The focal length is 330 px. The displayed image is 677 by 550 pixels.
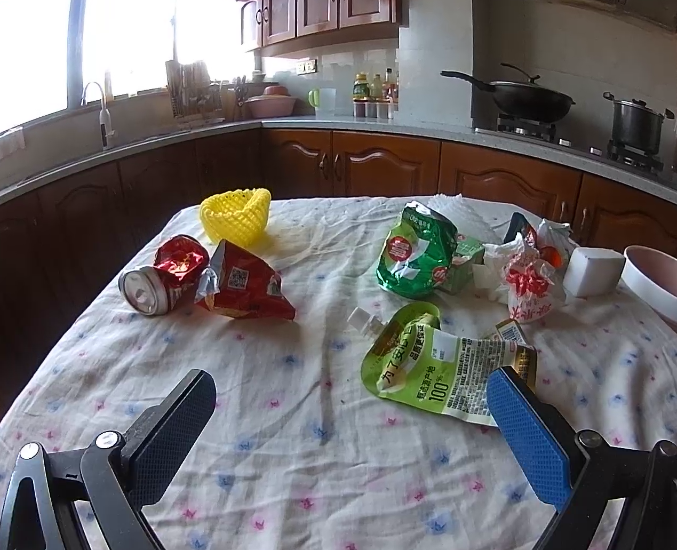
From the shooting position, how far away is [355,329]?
27.0 centimetres

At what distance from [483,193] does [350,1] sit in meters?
1.110

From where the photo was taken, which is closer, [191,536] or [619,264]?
[191,536]

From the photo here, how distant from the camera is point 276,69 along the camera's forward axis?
6.392ft

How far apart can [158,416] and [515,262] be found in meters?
0.287

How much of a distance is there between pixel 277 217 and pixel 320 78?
1661 mm

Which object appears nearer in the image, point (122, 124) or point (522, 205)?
point (522, 205)

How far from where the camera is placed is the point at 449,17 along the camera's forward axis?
37.80 inches

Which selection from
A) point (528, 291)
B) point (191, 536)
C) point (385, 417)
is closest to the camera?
point (191, 536)

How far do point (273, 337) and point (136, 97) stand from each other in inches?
67.85

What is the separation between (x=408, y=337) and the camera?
22.3 centimetres

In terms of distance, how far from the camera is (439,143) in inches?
37.51

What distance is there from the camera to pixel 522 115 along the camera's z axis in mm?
927

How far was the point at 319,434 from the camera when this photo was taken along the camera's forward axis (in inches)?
7.20

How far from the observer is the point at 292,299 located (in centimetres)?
31.1

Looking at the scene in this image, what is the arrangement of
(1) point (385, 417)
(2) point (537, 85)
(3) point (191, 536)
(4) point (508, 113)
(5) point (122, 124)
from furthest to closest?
(5) point (122, 124), (4) point (508, 113), (2) point (537, 85), (1) point (385, 417), (3) point (191, 536)

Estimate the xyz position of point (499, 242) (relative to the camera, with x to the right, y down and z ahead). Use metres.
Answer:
(0.182, -0.036, 0.340)

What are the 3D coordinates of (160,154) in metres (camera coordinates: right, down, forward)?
(-0.726, -0.489, 1.139)

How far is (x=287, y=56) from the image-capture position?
1843 mm

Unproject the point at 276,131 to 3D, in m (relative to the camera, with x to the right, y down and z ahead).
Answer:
(-0.291, -0.660, 1.400)

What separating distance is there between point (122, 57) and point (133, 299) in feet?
6.005

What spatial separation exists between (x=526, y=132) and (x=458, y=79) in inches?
13.78

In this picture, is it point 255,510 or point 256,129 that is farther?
point 256,129
